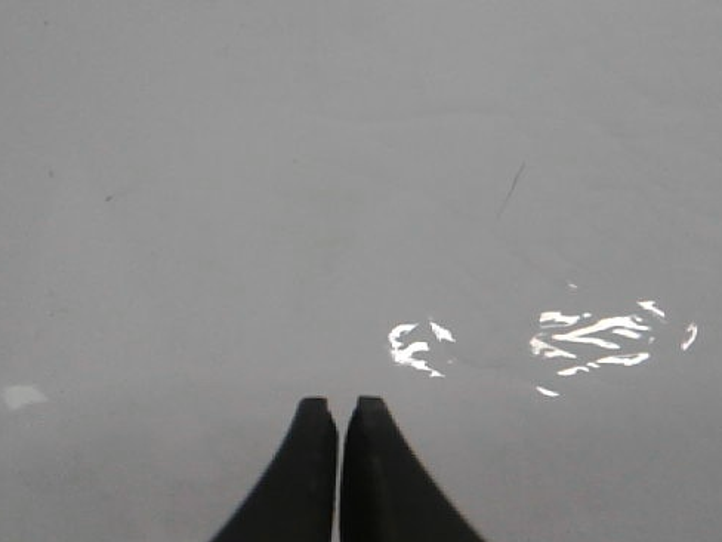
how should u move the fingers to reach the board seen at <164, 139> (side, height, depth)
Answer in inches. 1.9 in to the left, 1.0 in up and 4.3 in forward.
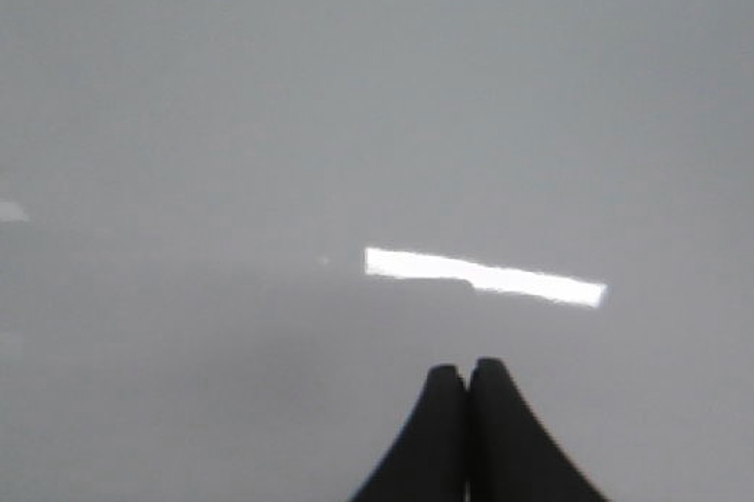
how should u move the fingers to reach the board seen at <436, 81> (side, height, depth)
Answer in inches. 0.4 in to the left, 1.2 in up and 6.1 in forward.
